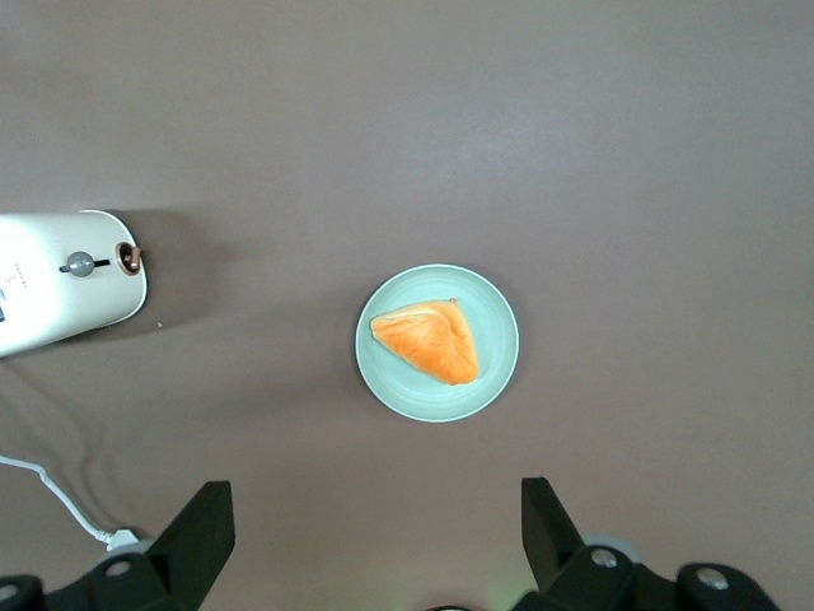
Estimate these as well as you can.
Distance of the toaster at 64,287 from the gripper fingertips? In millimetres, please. 450 millimetres.
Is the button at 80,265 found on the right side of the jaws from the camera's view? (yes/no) No.
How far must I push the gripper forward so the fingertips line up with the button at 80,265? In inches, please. 12.4 inches.
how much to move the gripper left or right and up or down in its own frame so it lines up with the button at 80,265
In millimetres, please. Left by 308 millimetres and up by 52 millimetres.
